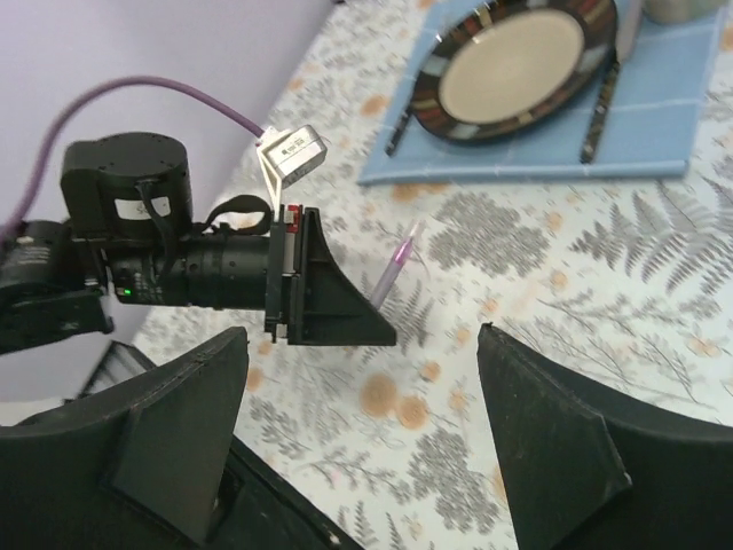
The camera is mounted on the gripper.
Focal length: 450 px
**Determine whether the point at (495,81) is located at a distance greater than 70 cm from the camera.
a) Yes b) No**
b

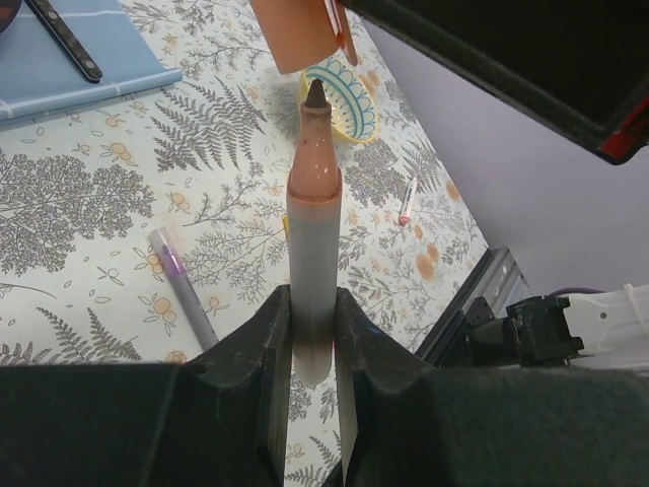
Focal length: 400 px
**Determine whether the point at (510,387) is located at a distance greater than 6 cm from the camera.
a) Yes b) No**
b

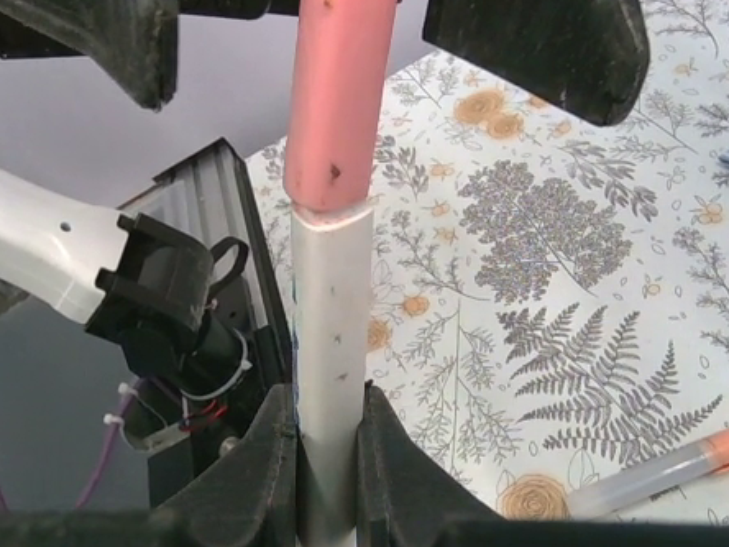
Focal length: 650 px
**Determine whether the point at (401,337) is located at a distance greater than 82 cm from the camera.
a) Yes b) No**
b

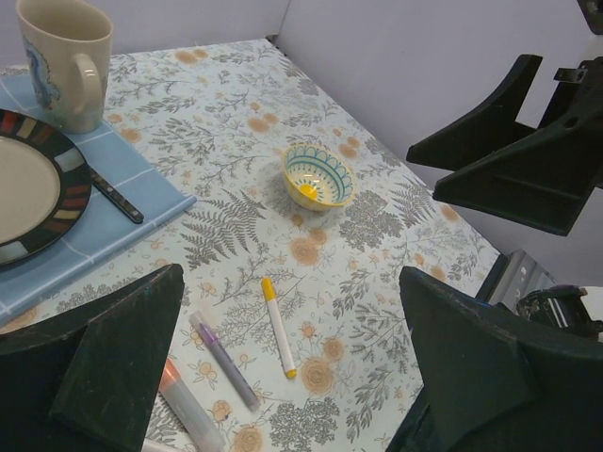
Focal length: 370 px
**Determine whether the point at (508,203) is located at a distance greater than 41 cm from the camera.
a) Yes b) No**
b

